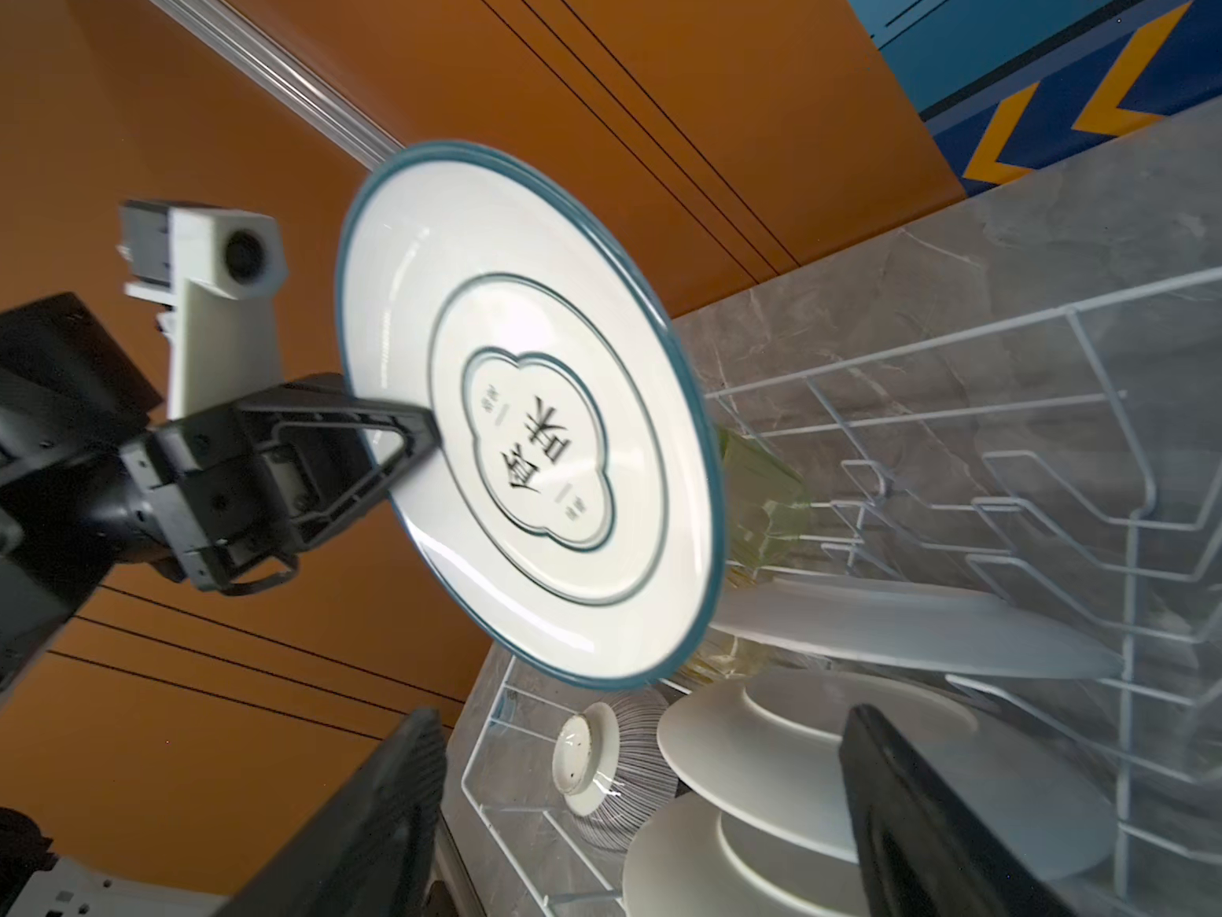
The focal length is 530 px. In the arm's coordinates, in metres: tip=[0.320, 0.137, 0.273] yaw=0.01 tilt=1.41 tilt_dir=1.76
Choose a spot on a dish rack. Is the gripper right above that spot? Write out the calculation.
Dish rack: at (1137, 541)
Spot straight below the gripper: below the image
Gap right in the image ≈ 0.087 m
Gap up in the image ≈ 0.127 m
Image right, in the arm's axes = (cos(yaw), sin(yaw)) = (cos(0.01), sin(0.01)) = (1.000, 0.010)
Image up, in the arm's axes = (-sin(yaw), cos(yaw)) = (-0.010, 1.000)
Move = gap right × image right + gap up × image up = 0.087 × (1.000, 0.010) + 0.127 × (-0.010, 1.000) = (0.086, 0.128) m
New position = tip + move = (0.320, 0.137) + (0.086, 0.128) = (0.406, 0.265) m
Length of the move = √(0.086² + 0.128²) = 0.154 m
Lined up (within 0.02 m)? 0.154 ≥ 0.02, so no
